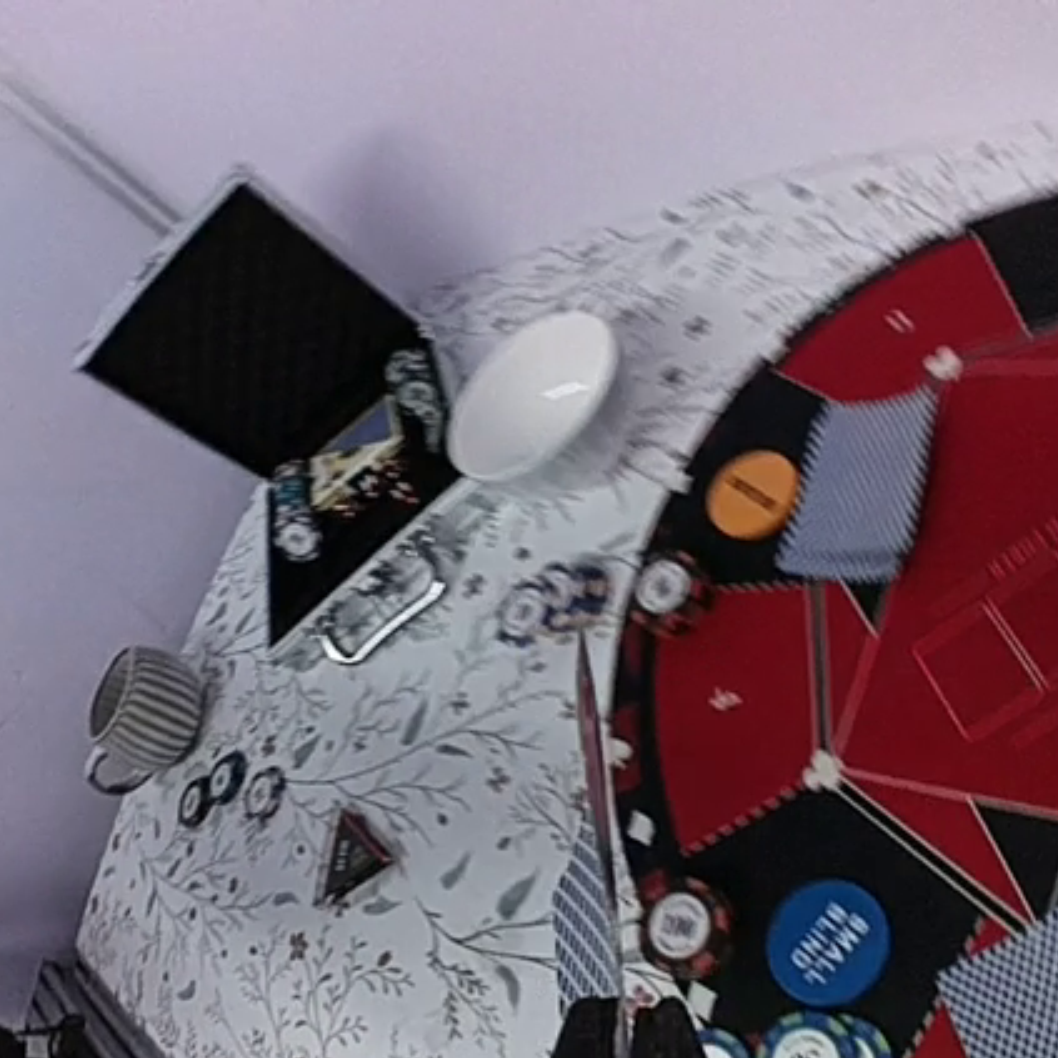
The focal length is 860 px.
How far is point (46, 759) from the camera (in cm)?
68.5
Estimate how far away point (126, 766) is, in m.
0.618
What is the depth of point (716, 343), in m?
0.496
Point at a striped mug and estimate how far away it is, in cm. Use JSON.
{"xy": [146, 714], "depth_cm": 60.4}
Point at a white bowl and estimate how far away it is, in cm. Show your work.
Position in the image: (534, 393)
Edge pixels: (460, 470), (607, 324)
Apparent size = √((607 − 460)² + (470 − 324)²) = 207 px
Physical size ≈ 11.7 cm
Distance = focal length × physical size ÷ apparent size = 860 × 11.7 ÷ 207 = 48.6 cm
